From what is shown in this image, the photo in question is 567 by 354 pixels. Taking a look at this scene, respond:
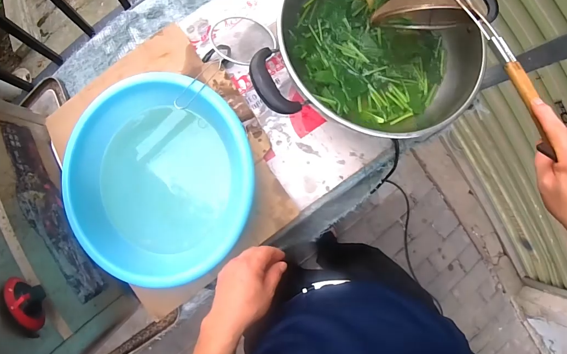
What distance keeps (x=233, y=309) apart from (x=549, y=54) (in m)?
0.619

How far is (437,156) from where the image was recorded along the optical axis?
4.912 feet

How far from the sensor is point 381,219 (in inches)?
58.53

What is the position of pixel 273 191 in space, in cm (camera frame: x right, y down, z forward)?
(-1.9, 2.7, 63.1)

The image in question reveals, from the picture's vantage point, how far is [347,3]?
546mm

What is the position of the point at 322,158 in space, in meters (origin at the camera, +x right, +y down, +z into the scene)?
(0.077, -0.036, 0.655)

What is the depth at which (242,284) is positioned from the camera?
0.440 m

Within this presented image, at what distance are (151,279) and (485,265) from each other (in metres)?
1.650

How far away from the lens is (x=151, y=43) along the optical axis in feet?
2.056

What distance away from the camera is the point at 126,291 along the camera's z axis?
0.573 m

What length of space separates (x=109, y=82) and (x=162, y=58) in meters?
0.129

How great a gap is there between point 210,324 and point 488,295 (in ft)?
5.505

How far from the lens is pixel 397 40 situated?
54.1 cm

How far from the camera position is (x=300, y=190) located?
650 mm

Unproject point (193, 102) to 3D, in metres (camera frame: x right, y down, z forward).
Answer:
(-0.152, -0.120, 0.535)

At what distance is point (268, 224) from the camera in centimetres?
62.7

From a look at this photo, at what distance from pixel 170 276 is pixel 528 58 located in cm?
71.7
